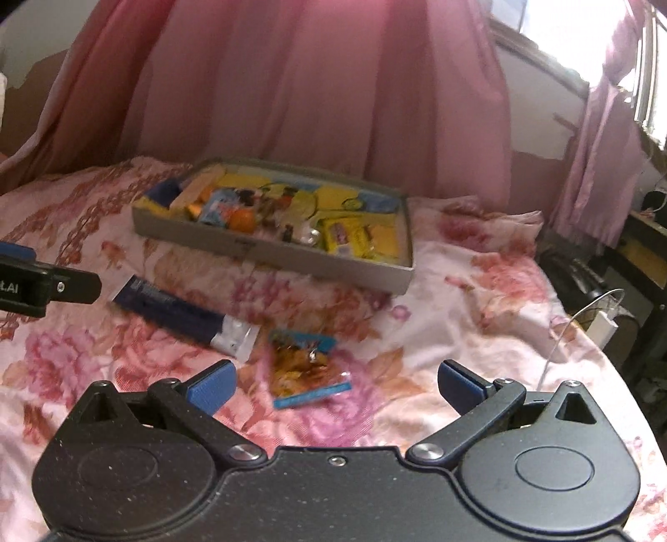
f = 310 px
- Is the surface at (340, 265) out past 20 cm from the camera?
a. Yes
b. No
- a. Yes
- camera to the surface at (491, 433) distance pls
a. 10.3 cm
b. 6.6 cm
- b. 6.6 cm
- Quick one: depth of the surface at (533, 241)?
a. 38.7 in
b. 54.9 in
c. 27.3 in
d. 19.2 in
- d. 19.2 in
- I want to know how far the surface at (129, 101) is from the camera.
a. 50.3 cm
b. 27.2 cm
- a. 50.3 cm
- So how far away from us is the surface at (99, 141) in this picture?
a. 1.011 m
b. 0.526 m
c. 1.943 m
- b. 0.526 m
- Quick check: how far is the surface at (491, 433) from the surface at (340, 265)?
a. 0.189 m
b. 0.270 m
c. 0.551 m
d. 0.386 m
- b. 0.270 m
